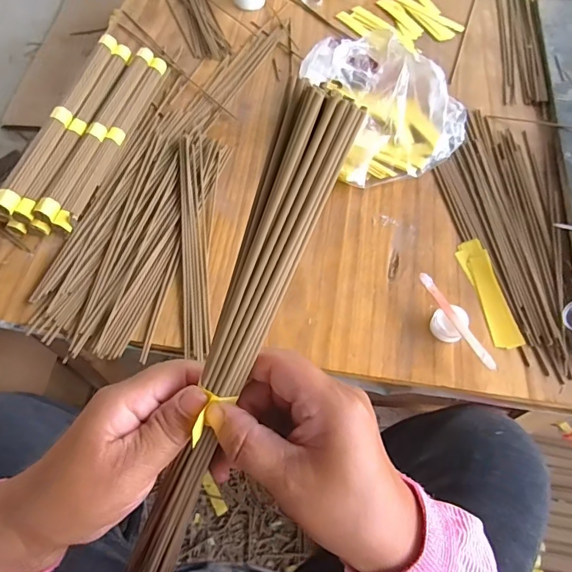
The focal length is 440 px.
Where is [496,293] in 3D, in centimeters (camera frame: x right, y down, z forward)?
(24.4, 0.8, 50.6)

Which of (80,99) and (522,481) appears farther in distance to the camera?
(80,99)

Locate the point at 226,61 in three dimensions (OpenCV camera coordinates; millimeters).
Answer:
(-92, -352, 697)

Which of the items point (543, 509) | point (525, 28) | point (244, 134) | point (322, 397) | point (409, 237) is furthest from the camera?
point (525, 28)

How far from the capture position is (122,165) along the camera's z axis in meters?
0.59

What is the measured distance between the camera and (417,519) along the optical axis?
21.6 cm

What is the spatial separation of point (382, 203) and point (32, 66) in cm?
127.4

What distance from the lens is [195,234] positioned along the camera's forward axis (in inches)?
21.13

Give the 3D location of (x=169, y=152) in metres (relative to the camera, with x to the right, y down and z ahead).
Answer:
(-0.156, -0.180, 0.600)

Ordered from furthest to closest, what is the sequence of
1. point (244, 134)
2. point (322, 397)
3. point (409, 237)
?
1. point (244, 134)
2. point (409, 237)
3. point (322, 397)

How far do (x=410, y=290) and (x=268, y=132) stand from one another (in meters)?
0.30

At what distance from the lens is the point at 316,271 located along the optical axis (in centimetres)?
52.7

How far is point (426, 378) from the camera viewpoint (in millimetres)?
463

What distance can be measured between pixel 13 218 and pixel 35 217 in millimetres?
25

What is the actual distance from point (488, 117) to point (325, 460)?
0.62 meters

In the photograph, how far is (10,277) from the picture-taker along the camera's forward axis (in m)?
0.52

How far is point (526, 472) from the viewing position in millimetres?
394

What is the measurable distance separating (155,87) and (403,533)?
657mm

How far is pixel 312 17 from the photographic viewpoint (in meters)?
0.76

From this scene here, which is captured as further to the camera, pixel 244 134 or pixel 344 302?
pixel 244 134

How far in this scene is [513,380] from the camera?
458mm

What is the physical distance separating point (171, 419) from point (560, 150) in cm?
62.4

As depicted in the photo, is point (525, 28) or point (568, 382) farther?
point (525, 28)
